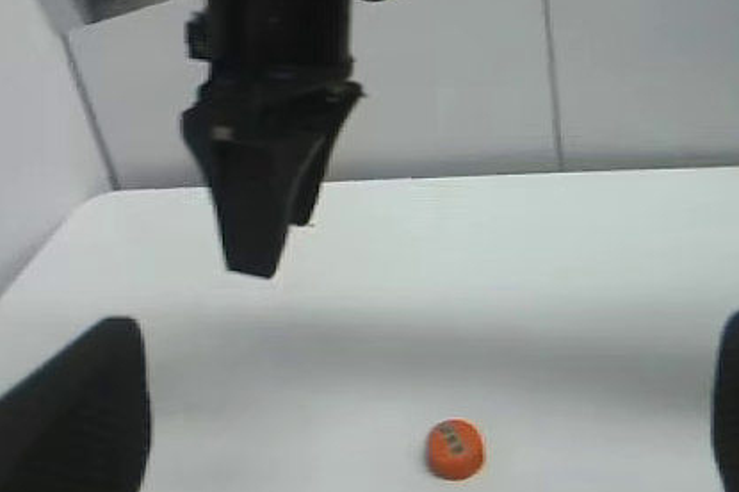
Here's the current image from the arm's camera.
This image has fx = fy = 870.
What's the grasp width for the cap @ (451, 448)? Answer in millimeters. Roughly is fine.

around 31 millimeters

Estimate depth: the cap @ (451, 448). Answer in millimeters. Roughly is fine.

around 461 millimeters

